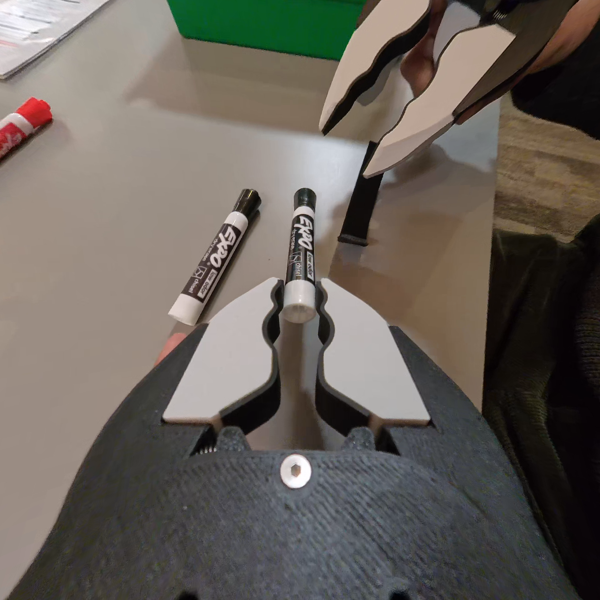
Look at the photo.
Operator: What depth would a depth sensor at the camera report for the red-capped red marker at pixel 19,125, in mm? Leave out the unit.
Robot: 236
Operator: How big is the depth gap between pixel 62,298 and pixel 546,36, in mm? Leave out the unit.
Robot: 61
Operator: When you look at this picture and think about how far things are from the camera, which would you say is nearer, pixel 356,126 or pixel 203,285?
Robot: pixel 203,285
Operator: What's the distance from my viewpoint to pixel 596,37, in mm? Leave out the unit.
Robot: 180
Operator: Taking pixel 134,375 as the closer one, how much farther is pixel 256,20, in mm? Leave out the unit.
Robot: 118
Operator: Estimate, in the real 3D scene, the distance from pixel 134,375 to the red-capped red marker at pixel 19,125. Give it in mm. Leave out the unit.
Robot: 272
